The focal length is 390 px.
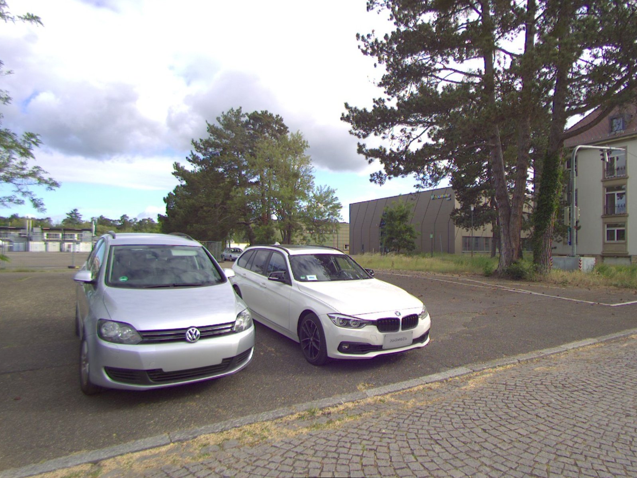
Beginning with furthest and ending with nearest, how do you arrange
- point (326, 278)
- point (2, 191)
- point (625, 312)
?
point (2, 191), point (625, 312), point (326, 278)

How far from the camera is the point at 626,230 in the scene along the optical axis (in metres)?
36.4

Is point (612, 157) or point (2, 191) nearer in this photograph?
point (2, 191)

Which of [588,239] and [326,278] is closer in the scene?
[326,278]

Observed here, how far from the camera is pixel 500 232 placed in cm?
1739

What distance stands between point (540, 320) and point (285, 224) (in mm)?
38770

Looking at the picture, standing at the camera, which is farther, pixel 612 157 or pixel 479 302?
pixel 612 157

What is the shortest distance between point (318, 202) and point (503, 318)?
116 feet

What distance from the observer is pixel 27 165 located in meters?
13.2

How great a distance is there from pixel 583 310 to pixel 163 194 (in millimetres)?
73607

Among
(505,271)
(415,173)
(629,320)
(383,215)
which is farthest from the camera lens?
(383,215)

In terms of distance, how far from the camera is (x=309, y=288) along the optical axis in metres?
5.30

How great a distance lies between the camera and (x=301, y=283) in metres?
5.51

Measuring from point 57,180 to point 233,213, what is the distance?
39.2 meters

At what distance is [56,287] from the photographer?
34.6ft

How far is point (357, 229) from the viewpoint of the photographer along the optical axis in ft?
250

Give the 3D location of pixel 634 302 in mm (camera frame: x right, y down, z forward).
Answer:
(8290, 1608, 9920)

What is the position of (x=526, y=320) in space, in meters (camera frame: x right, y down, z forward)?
(4.06, 1.54, 7.48)

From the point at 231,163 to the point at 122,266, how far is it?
4377cm

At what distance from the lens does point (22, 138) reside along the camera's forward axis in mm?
9805

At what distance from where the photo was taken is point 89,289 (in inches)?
167

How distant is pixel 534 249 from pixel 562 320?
10.4 metres

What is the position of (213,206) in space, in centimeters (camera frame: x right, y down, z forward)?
(-1185, -352, 4479)
